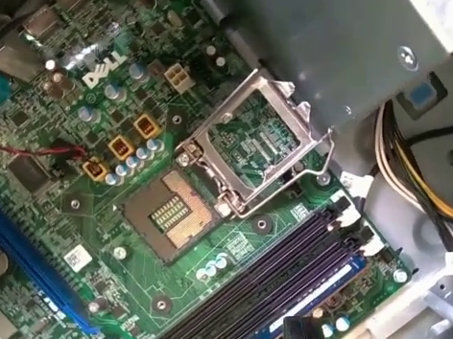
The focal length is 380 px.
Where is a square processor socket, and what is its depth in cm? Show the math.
Position in the image: (166, 211)
Endpoints: (145, 186), (193, 242)
Size in the image = √((193 − 145)² + (242 − 186)²) = 74 px
Real size ≈ 4.1 cm
Distance from the camera = focal length × real size ÷ size in the image = 380 × 4.1 ÷ 74 = 21.1 cm
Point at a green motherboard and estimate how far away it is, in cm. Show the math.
Position in the image: (83, 212)
Endpoints: (3, 103), (191, 310)
Size in the image = √((191 − 3)² + (310 − 103)²) = 280 px
Real size ≈ 15.6 cm
Distance from the camera = focal length × real size ÷ size in the image = 380 × 15.6 ÷ 280 = 21.2 cm
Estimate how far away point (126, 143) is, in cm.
20.3
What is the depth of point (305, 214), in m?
0.217
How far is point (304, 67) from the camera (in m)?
0.155
